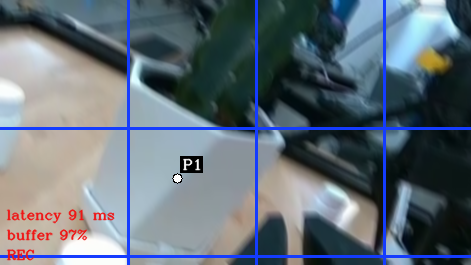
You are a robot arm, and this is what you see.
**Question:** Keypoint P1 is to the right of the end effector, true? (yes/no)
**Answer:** No

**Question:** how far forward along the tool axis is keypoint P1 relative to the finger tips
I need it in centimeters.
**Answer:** 16.5 centimetres.

